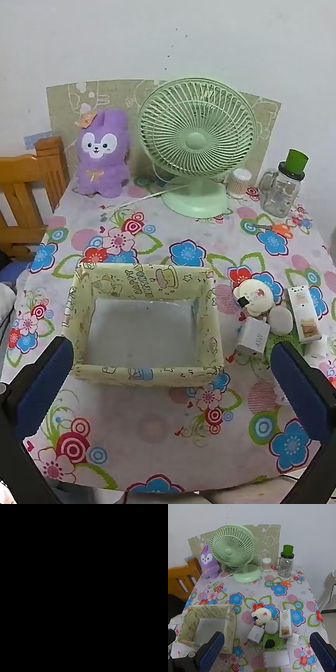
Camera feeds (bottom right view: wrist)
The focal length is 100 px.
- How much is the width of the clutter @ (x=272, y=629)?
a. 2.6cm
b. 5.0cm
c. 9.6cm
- b. 5.0cm
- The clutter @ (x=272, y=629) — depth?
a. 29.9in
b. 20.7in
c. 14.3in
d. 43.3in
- c. 14.3in
